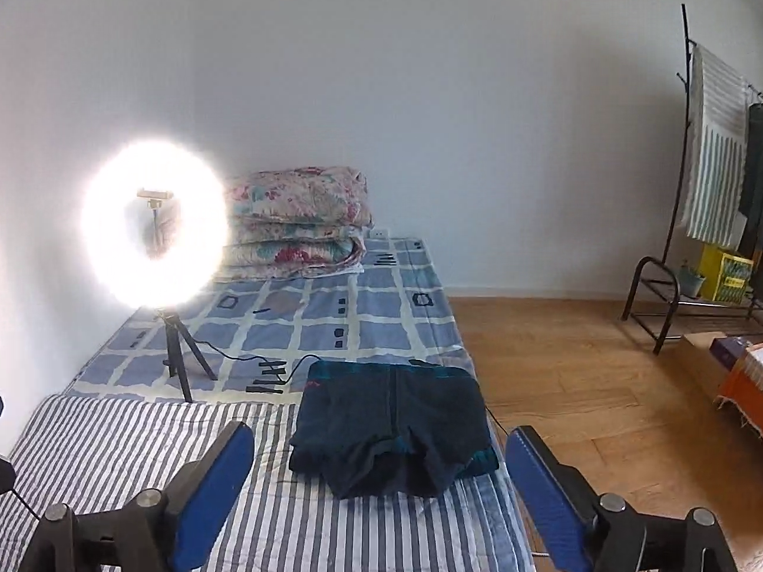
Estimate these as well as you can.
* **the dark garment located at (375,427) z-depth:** 51 cm
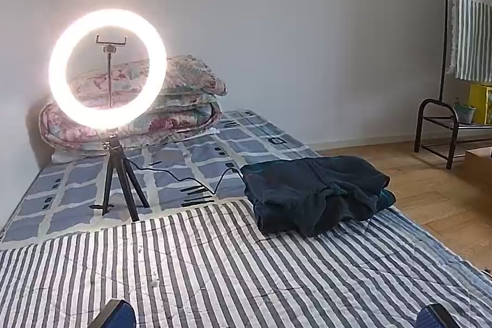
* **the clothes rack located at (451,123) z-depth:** 201 cm
